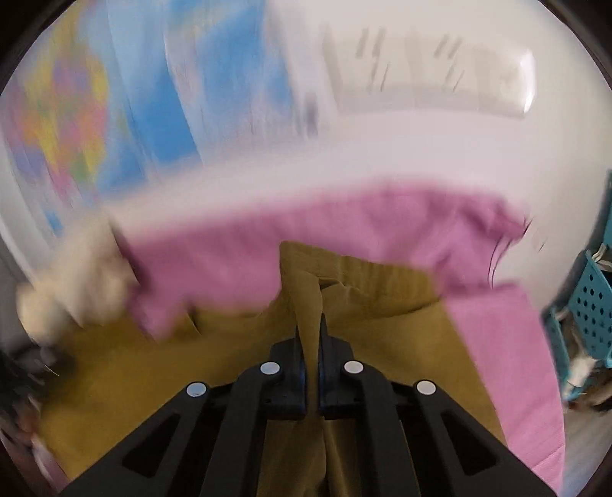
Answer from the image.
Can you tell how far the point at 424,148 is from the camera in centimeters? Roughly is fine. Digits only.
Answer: 23
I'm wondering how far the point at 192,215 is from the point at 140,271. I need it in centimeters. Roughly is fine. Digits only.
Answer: 19
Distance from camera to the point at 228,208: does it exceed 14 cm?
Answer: Yes.
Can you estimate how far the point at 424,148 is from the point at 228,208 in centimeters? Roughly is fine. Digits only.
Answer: 26
